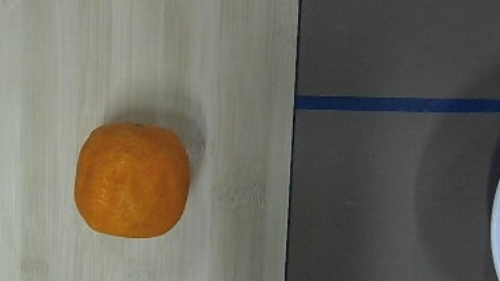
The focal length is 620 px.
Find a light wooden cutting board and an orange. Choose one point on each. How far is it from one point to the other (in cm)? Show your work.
Light wooden cutting board: at (60, 47), depth ≈ 42.8 cm
Orange: at (133, 181), depth ≈ 37.3 cm
Gap across the image ≈ 10.6 cm
Depth gap = 42.8 − 37.3 = 5.5 cm
Distance = √(gap across the image² + depth gap²) = √(10.6² + 5.5²) = 11.9 cm
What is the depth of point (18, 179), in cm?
43.9
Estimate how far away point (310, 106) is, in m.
0.447
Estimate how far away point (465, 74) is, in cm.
44.9
